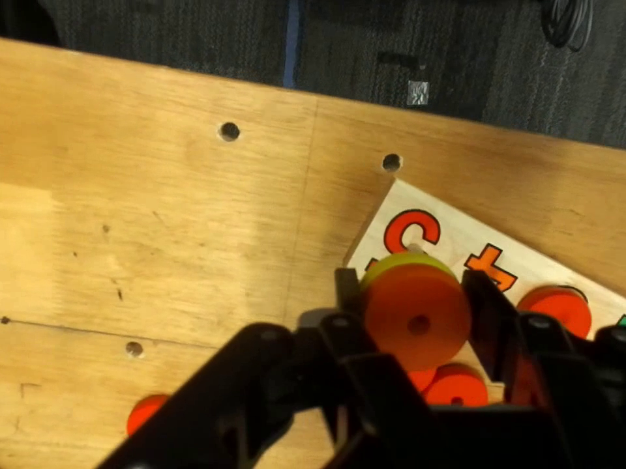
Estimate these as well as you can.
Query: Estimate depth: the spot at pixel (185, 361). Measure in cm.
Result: 26.9cm, roughly.
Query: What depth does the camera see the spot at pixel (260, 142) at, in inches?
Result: Close to 9.1in.
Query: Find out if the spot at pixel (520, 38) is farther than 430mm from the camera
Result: Yes
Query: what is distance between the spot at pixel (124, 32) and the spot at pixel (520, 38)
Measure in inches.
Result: It comes to 33.1in.
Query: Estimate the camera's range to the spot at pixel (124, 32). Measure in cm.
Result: It's about 102.2cm away.
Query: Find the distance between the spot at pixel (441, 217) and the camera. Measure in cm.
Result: The depth is 23.0cm.
